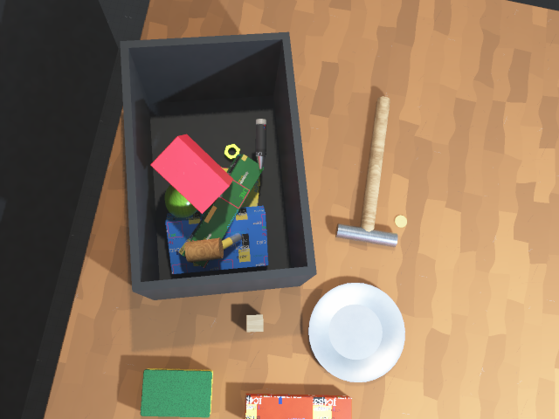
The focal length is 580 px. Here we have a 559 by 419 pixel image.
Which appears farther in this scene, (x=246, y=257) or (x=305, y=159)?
(x=305, y=159)

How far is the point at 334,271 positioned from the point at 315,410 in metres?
0.244

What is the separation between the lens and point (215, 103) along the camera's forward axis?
3.594ft

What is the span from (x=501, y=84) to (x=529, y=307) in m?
0.442

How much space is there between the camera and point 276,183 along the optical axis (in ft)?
3.515

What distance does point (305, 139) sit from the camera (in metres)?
1.097

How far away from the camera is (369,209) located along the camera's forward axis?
3.448 ft

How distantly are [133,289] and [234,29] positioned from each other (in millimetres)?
585

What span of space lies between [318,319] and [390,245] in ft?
0.620

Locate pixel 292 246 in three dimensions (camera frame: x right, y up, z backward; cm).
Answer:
(2.2, -6.5, -100.3)

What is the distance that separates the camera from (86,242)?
1.631 metres

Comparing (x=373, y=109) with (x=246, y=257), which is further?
(x=373, y=109)

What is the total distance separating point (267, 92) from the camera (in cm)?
109.3

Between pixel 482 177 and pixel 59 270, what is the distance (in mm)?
1145

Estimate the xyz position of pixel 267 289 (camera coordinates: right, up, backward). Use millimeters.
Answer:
(-21, -143, -1031)

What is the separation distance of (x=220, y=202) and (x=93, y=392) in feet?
1.275

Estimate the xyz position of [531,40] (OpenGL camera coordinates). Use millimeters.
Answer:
(516, 346, -1178)

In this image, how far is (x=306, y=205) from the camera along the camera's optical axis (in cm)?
84.3

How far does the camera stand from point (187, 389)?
0.949 m

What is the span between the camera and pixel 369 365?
100.8 centimetres
